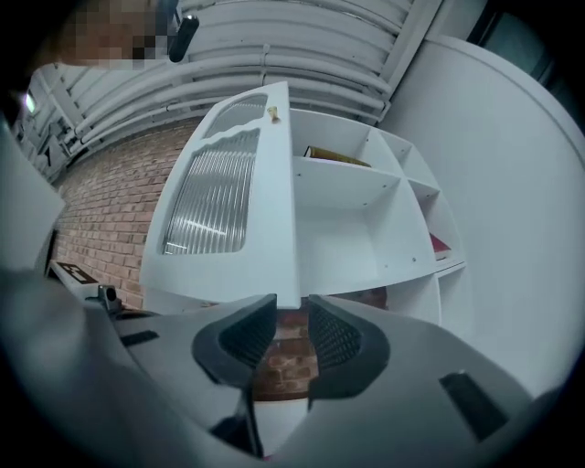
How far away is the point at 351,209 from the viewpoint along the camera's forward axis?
23.40 inches

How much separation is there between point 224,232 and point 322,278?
373 mm

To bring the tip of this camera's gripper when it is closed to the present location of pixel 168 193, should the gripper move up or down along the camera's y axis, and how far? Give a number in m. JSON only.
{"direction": "up", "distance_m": 0.134}

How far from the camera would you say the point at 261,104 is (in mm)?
407

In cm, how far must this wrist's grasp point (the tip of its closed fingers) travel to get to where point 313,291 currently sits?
13.6

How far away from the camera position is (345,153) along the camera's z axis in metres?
0.630

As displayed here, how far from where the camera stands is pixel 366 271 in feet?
1.635

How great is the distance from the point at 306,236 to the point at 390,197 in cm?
34.6

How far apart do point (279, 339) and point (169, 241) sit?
0.474m

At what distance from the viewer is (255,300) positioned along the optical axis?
9.3cm

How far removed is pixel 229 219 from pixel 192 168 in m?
0.178

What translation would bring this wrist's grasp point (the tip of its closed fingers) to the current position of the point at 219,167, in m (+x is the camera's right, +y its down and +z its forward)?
(-0.165, -0.198, 0.177)

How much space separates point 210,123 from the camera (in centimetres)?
33.6

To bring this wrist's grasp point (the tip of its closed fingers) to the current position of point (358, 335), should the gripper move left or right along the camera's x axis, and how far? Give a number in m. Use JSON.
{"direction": "right", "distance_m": 0.039}

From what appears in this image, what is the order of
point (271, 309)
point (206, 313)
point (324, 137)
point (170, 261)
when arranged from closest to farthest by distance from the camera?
point (206, 313) → point (271, 309) → point (170, 261) → point (324, 137)

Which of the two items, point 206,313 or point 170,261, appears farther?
point 170,261

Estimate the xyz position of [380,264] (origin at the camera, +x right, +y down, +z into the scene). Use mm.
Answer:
(341, 136, 484)

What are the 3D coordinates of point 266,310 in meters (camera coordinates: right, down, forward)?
(-0.020, 0.057, 0.089)

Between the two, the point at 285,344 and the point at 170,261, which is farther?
the point at 285,344

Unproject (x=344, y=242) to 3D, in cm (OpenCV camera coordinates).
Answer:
(20.0, 5.1, 53.4)

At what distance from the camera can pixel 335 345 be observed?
71 millimetres

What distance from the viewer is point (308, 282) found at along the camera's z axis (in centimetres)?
46.6

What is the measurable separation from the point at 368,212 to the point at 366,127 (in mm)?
396

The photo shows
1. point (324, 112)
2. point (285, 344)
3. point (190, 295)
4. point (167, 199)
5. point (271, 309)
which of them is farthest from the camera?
point (324, 112)

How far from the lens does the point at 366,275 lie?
493mm

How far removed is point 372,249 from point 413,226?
8.18 inches

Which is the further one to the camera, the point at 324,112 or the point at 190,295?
the point at 324,112
